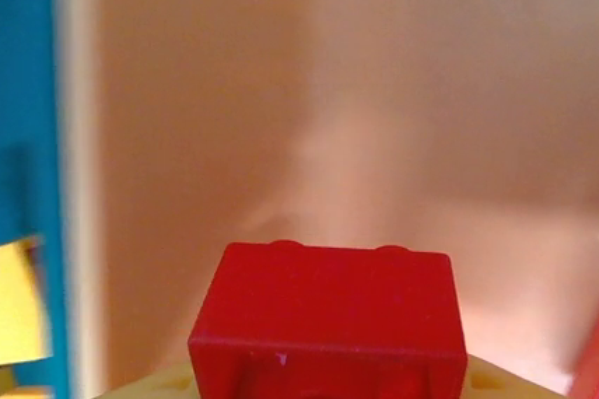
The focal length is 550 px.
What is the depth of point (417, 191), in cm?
12.7
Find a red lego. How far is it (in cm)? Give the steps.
Position in the image: (328, 353)
Opposite edges: (196, 375), (463, 375)
Size in pixels = 463 - 196 = 267 px
Actual size ≈ 3.1 cm
Distance = focal length · actual size / size in pixels = 550 · 3.1 / 267 = 6.4 cm
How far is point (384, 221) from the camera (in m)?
0.13
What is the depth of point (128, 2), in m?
0.09
